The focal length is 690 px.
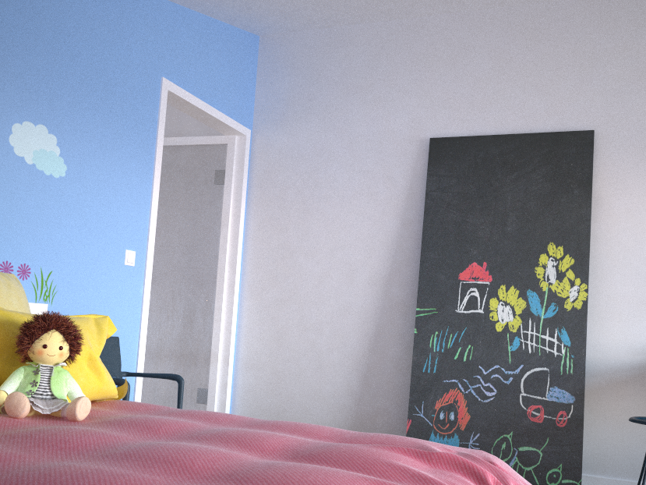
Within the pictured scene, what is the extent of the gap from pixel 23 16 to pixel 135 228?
1.17 meters

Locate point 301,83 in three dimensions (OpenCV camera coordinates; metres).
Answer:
(-0.14, -1.09, 4.79)

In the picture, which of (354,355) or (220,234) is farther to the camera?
(220,234)

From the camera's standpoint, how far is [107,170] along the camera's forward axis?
11.5ft

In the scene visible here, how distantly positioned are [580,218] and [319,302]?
1.68 m

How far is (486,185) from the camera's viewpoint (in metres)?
4.14

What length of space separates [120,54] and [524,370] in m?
2.74

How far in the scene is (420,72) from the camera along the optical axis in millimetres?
4470

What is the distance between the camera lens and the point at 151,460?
1.48m

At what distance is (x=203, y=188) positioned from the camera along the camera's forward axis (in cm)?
484

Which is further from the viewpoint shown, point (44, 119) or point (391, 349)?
point (391, 349)

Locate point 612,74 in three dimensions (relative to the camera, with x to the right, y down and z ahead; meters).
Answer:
(1.66, -0.96, 4.02)

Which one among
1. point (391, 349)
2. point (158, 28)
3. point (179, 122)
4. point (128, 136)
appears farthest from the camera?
point (179, 122)

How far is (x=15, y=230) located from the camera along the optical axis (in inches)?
117

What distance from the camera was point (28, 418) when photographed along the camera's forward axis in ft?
6.44

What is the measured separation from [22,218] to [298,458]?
6.29 ft

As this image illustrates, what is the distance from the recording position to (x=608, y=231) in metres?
3.90

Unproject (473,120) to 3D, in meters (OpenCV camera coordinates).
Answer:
(0.93, -0.75, 4.29)

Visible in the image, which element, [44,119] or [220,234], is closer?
[44,119]

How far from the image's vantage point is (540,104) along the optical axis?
163 inches

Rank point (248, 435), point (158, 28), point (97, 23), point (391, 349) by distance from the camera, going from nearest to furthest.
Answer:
1. point (248, 435)
2. point (97, 23)
3. point (158, 28)
4. point (391, 349)

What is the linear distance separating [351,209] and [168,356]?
5.31 ft

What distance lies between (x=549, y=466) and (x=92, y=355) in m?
2.52
